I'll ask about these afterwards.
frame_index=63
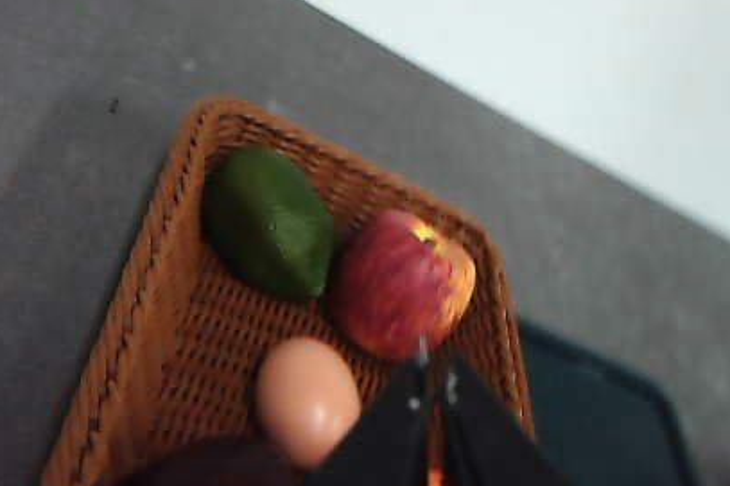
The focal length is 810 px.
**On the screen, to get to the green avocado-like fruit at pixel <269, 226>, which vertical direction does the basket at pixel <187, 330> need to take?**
up

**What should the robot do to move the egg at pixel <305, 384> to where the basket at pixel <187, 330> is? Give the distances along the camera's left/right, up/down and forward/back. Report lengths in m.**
left 0.060 m, then up 0.017 m, then forward 0.033 m

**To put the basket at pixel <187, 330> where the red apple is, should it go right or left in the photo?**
right

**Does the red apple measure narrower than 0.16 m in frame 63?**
yep

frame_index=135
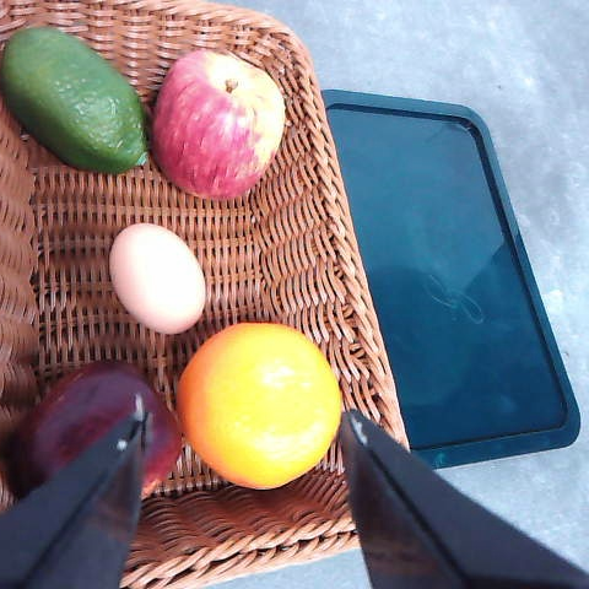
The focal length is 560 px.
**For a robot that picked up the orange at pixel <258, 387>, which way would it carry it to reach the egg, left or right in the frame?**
left

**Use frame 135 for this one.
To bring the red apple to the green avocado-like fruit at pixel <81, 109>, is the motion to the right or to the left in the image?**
left

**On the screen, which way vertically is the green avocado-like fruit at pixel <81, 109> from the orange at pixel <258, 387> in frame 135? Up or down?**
up

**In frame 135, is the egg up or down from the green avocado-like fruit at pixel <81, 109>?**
down

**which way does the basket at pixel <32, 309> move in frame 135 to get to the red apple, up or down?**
up

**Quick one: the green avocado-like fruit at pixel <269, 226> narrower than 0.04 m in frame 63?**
nope

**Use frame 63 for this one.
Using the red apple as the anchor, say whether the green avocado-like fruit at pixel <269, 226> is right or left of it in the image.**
left

